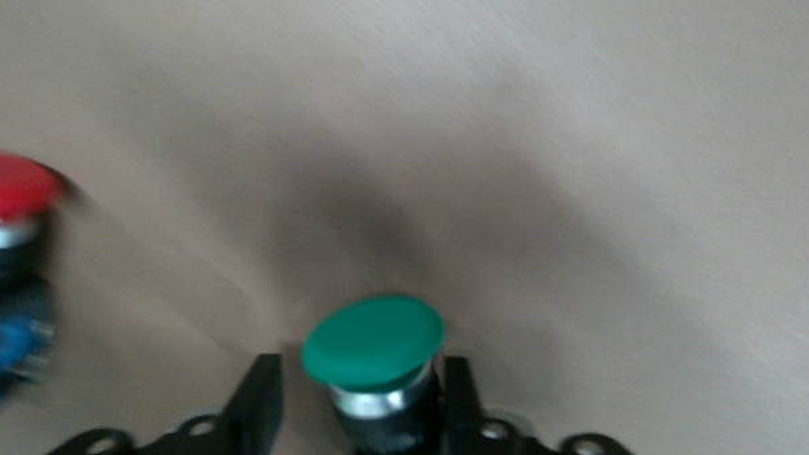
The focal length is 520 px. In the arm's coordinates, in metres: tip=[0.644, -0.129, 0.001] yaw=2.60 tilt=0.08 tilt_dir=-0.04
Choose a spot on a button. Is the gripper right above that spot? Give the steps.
Button: pixel (372, 343)
Going straight down, the gripper lands at: (365, 386)
Offset right in the picture ≈ 0.005 m
Offset up in the picture ≈ 0.023 m
Picture right, in the arm's axes = (cos(yaw), sin(yaw)) = (cos(2.60), sin(2.60)) = (-0.857, 0.516)
Picture up, in the arm's axes = (-sin(yaw), cos(yaw)) = (-0.516, -0.857)
Move = offset right · picture right + offset up · picture up = 0.005 · (-0.857, 0.516) + 0.023 · (-0.516, -0.857) = (-0.016, -0.017) m
Target = tip + move = (0.644, -0.129) + (-0.016, -0.017) = (0.628, -0.146) m
Length of the move = √((-0.016)² + (-0.017)²) = 0.023 m
Lined up (within 0.02 m)? 0.023 ≥ 0.02, so no
